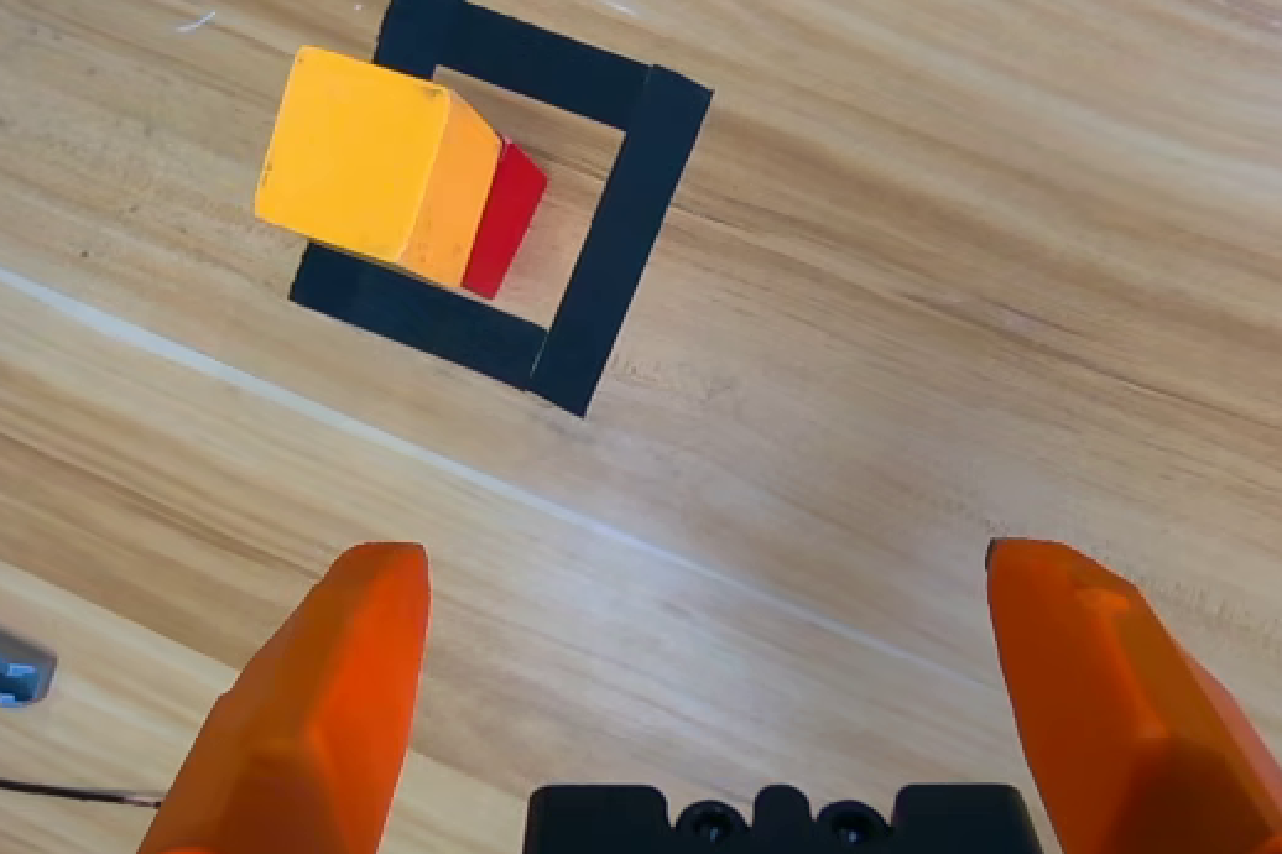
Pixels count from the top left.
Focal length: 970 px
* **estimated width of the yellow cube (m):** 0.050
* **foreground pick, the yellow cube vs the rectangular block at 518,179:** yellow cube
